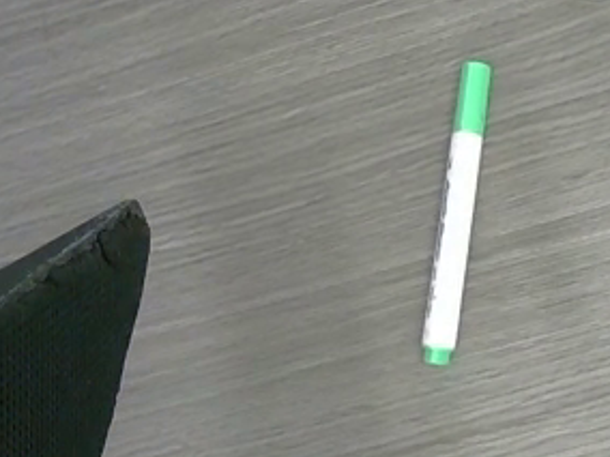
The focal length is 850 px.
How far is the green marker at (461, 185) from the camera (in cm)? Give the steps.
Actual size ≈ 12.2 cm
Edge pixels: (436, 364), (479, 62)
Apparent size = √((479 − 436)² + (364 − 62)²) = 305 px
Distance from the camera = focal length × actual size / apparent size = 850 × 12.2 / 305 = 34.0 cm
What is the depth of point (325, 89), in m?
0.37
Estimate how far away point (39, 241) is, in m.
0.38
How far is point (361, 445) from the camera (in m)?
0.34
